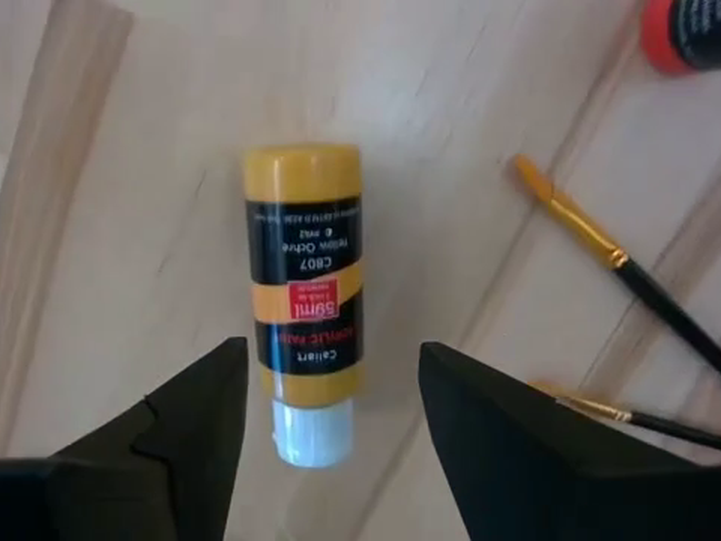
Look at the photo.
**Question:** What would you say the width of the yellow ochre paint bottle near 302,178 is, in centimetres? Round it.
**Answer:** around 3 centimetres

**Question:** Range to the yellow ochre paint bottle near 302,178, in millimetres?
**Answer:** around 123 millimetres

